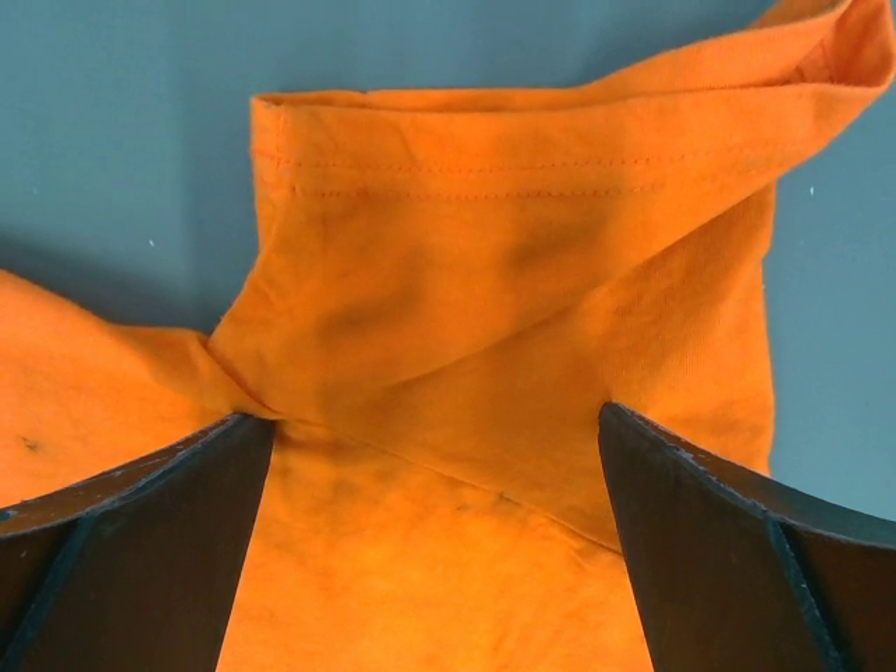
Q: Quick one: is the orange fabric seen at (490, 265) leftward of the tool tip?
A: Nope
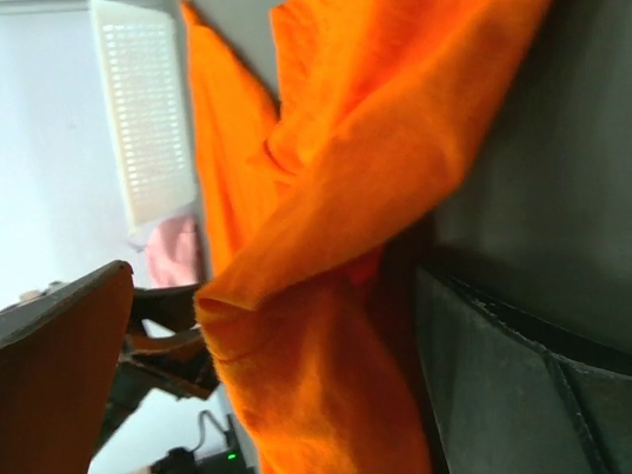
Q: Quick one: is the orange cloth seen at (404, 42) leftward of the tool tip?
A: Nope
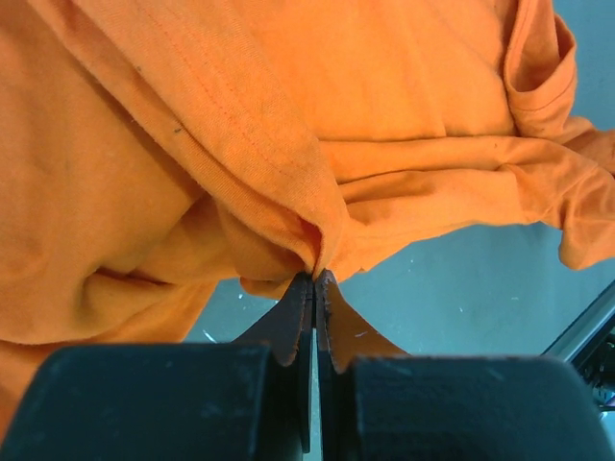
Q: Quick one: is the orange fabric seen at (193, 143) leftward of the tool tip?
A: Yep
